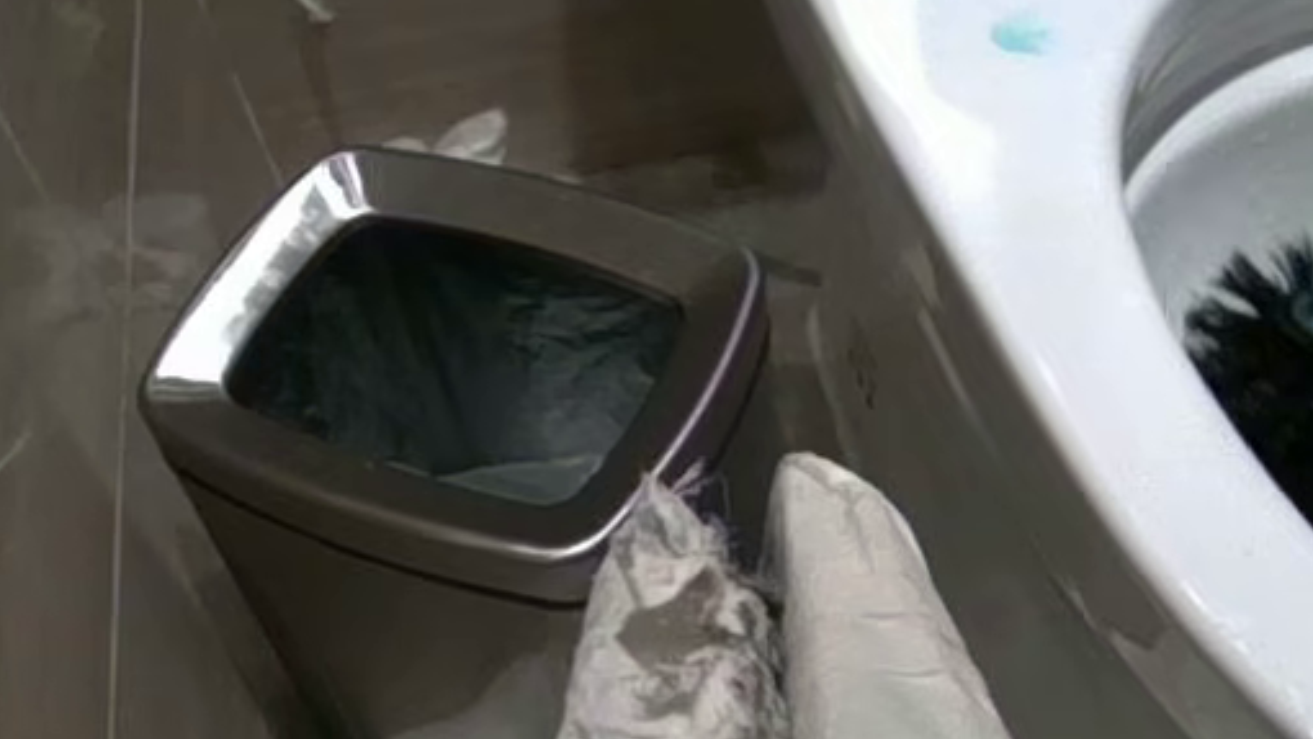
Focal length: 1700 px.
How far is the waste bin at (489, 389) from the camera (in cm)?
70.6
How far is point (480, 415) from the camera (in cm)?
76.8
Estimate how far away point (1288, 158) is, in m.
0.57
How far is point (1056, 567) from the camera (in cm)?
46.8
